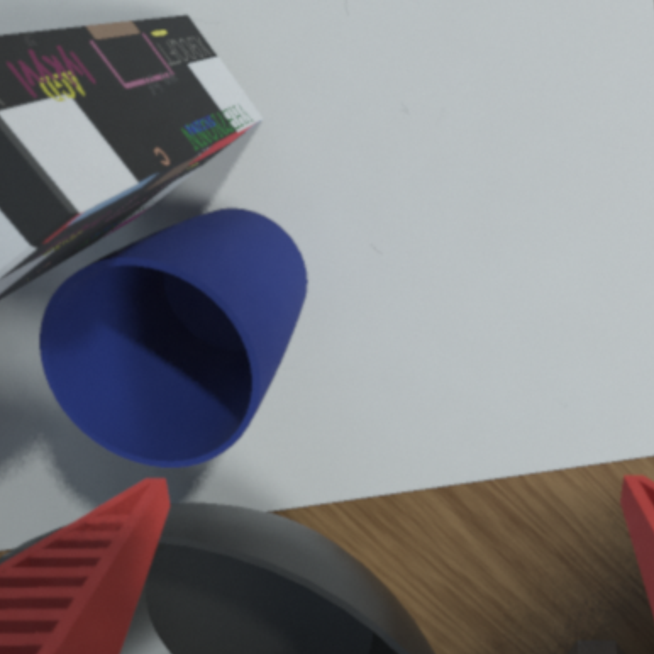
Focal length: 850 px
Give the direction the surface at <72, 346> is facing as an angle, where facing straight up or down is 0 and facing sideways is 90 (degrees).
87

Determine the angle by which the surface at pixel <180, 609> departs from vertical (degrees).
90

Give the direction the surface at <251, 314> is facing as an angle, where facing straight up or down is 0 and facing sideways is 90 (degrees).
88

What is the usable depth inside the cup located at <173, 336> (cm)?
5.0

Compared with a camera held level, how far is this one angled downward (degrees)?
64

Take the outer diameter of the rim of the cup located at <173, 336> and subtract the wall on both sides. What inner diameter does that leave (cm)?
4.3

